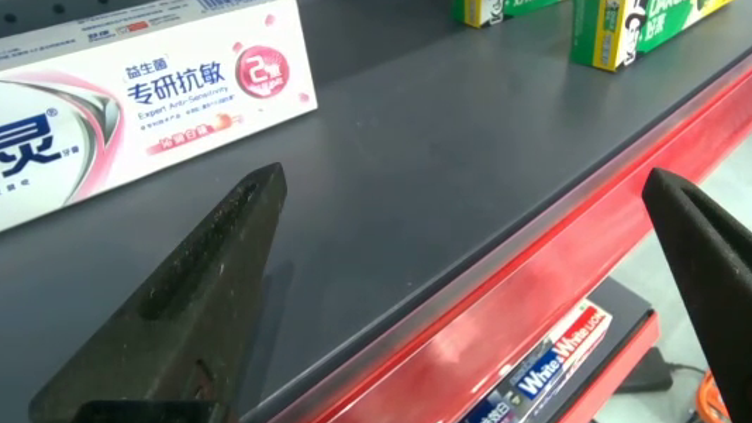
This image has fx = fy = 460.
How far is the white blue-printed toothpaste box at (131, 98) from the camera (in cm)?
22.9
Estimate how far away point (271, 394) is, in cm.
14.3
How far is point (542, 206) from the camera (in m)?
0.201
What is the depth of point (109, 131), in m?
0.215
